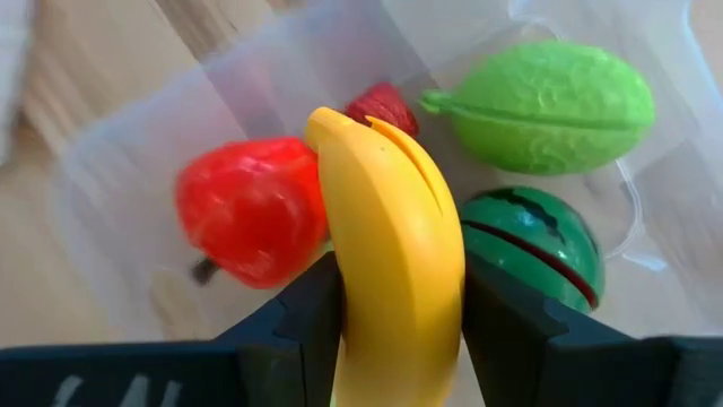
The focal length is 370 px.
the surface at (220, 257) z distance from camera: 129 mm
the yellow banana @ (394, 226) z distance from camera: 79 mm
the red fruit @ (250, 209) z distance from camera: 122 mm
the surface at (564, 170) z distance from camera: 134 mm
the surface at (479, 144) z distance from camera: 138 mm
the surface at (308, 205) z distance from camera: 122 mm
